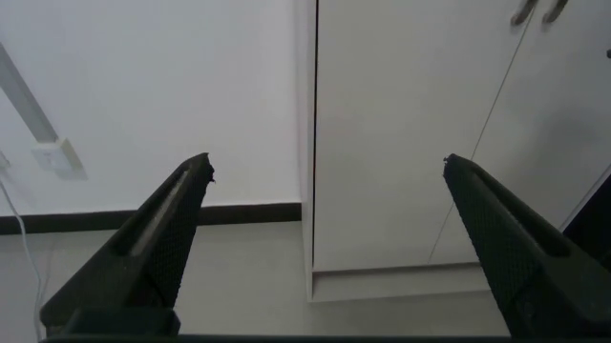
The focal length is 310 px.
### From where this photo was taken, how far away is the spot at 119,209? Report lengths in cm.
Somewhere near 91.3 cm.

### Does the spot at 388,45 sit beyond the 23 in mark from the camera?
No.

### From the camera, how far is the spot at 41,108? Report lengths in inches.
28.1 in or so.

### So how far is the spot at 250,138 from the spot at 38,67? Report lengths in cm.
approx 47.8 cm

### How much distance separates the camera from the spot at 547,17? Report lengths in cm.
About 39.3 cm.

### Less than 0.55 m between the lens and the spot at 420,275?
No.

